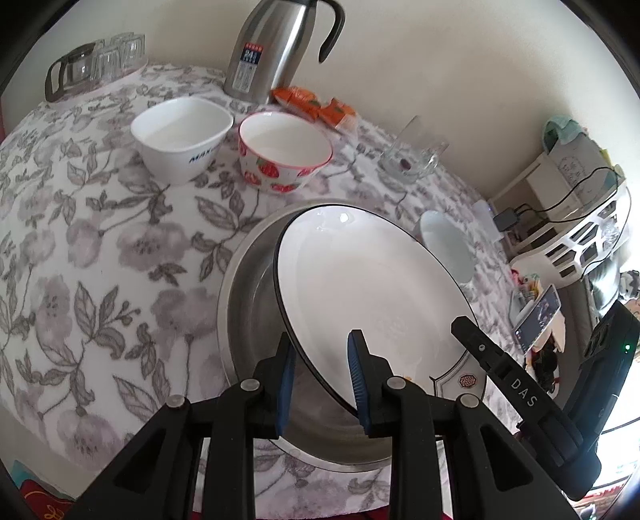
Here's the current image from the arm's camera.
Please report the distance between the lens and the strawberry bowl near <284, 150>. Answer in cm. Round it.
Its depth is about 30 centimeters.
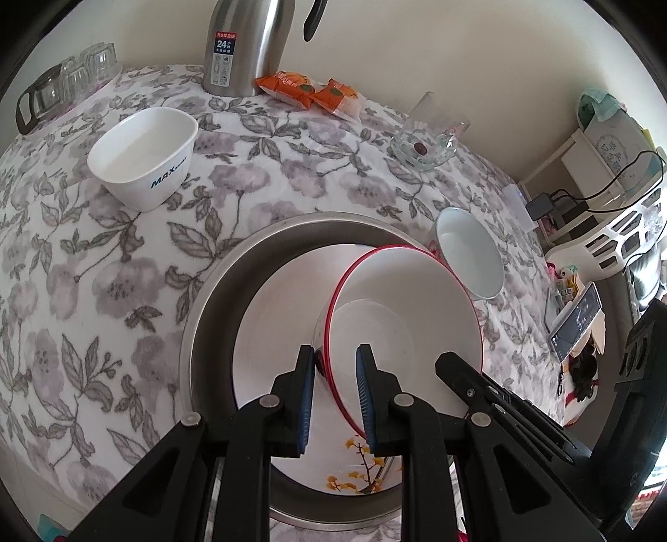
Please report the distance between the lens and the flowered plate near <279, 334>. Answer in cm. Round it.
Its depth is about 15 centimeters.
